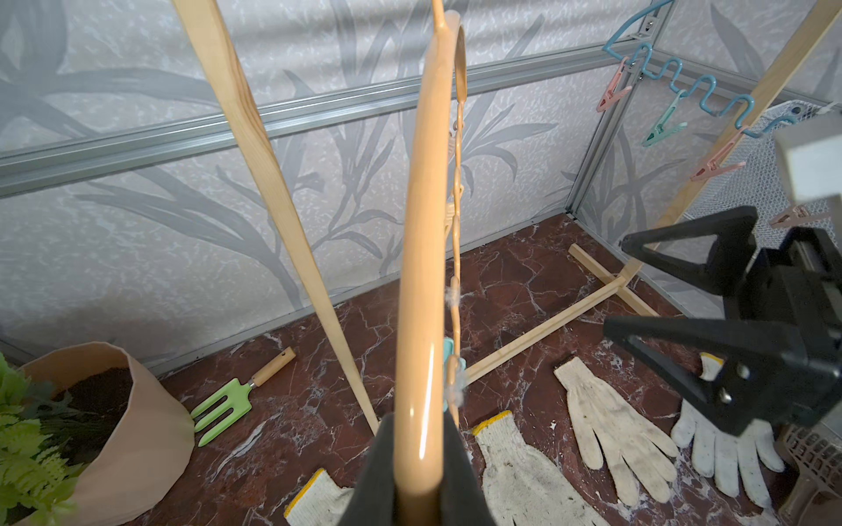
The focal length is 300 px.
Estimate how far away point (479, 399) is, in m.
0.533
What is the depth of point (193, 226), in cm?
45.5
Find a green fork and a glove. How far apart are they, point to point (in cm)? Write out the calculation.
Green fork: pixel (235, 391), depth ≈ 53.4 cm
Glove: pixel (603, 417), depth ≈ 50.7 cm
Difference in the image plane ≈ 65.1 cm
Depth difference = 53.4 - 50.7 = 2.7 cm
Straight-line distance = √(difference in the image plane² + depth difference²) = √(65.1² + 2.7²) = 65.2 cm
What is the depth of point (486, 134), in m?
0.606
